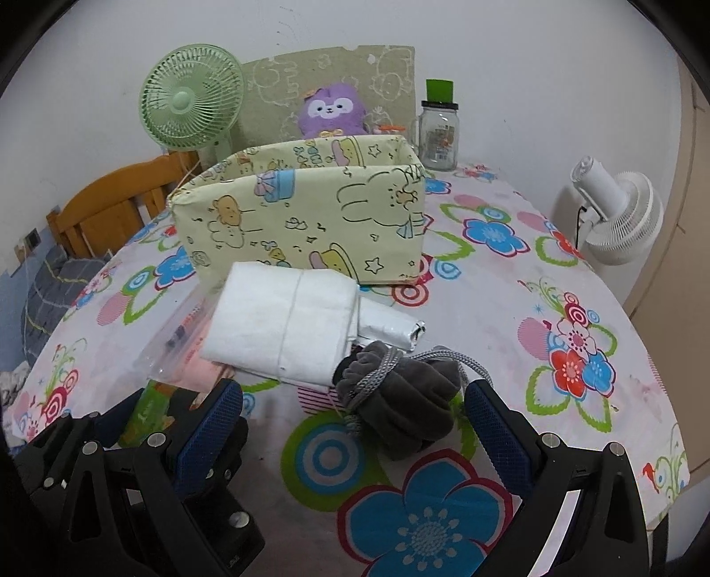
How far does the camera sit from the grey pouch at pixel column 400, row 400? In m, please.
0.113 metres.
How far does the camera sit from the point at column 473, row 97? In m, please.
0.454 metres.
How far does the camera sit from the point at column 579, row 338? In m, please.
0.161 metres.
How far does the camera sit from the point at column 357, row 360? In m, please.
0.126 metres.
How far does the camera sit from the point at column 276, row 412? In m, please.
0.147 metres.
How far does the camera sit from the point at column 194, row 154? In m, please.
0.550 metres.
